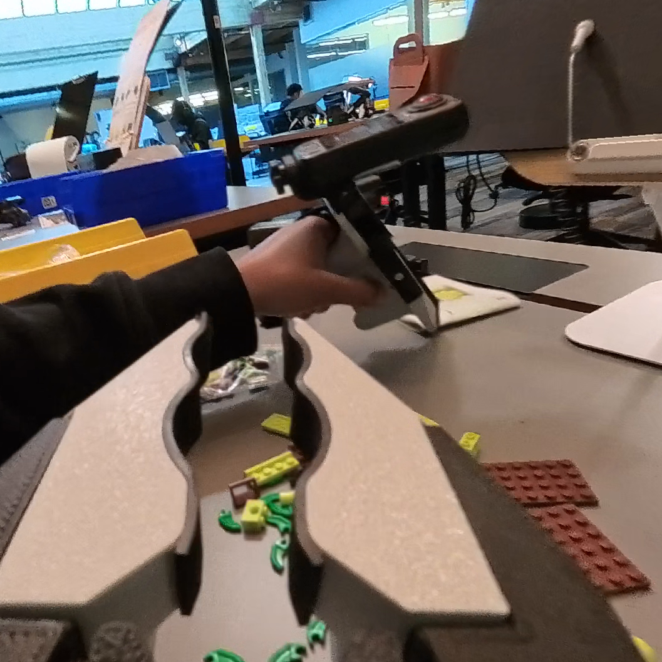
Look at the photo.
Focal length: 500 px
Operator: I want to know how far pixel column 342, row 486 is from the camera.
Options: 4cm | 2cm | 16cm | 8cm
Robot: 8cm
Operator: Find the depth of pixel column 174, row 188.
Options: 164cm | 304cm | 89cm
Robot: 89cm
Operator: Compute the depth of pixel column 548, row 452 in camera coordinates.
Options: 30cm | 59cm | 15cm
Robot: 30cm
Operator: Depth reading at pixel column 337, row 356?
Options: 12cm | 22cm
Robot: 12cm
